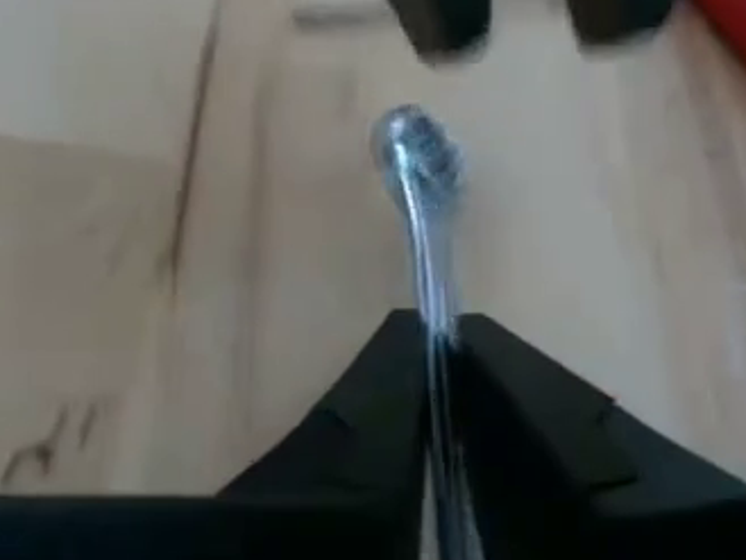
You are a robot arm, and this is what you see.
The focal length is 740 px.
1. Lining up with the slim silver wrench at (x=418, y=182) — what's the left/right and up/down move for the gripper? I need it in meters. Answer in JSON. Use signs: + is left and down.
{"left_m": 0.002, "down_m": -0.016}
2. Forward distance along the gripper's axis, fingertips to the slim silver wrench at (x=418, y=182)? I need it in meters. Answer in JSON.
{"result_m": 0.032}
